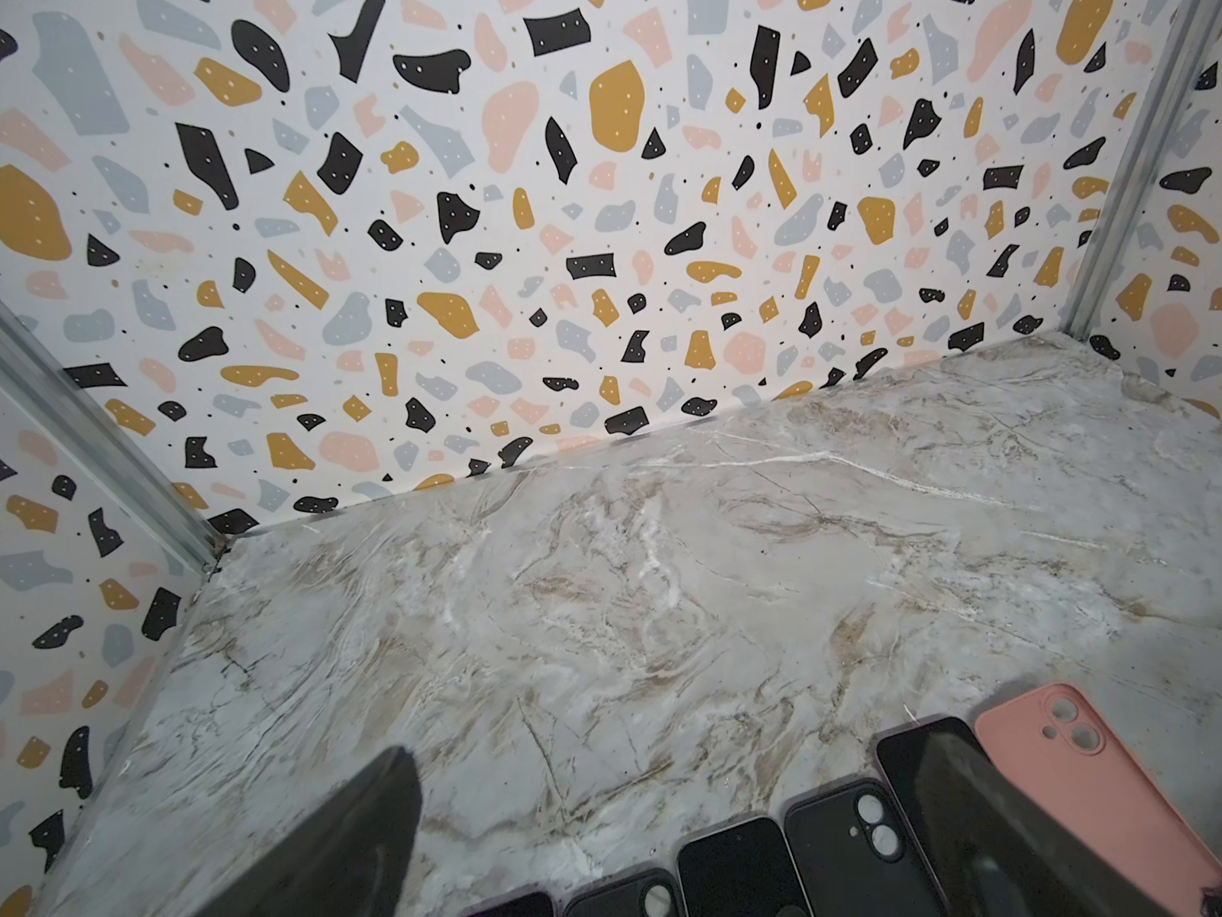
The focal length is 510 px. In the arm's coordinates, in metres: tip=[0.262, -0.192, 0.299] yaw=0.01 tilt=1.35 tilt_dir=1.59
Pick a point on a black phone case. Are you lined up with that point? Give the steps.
Black phone case: at (903, 746)
Spot straight below the gripper: below the picture
Error right in the picture ~ 0.151 m
Error up in the picture ~ 0.126 m
Picture right, in the arm's axes = (cos(yaw), sin(yaw)) = (cos(0.01), sin(0.01)) = (1.000, 0.010)
Picture up, in the arm's axes = (-sin(yaw), cos(yaw)) = (-0.010, 1.000)
Move = error right * picture right + error up * picture up = 0.151 * (1.000, 0.010) + 0.126 * (-0.010, 1.000) = (0.150, 0.128) m
Target = tip + move = (0.262, -0.192) + (0.150, 0.128) = (0.412, -0.064) m
Length of the move = sqrt(0.150**2 + 0.128**2) = 0.197 m
Lined up (within 0.02 m)? 0.197 >= 0.02, so no
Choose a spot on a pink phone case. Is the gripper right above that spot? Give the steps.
Pink phone case: at (1082, 775)
Spot straight below the gripper: below the picture
Error right in the picture ~ 0.259 m
Error up in the picture ~ 0.103 m
Picture right, in the arm's axes = (cos(yaw), sin(yaw)) = (cos(0.01), sin(0.01)) = (1.000, 0.010)
Picture up, in the arm's axes = (-sin(yaw), cos(yaw)) = (-0.010, 1.000)
Move = error right * picture right + error up * picture up = 0.259 * (1.000, 0.010) + 0.103 * (-0.010, 1.000) = (0.258, 0.106) m
Target = tip + move = (0.262, -0.192) + (0.258, 0.106) = (0.520, -0.086) m
Length of the move = sqrt(0.258**2 + 0.106**2) = 0.279 m
Lined up (within 0.02 m)? 0.279 >= 0.02, so no
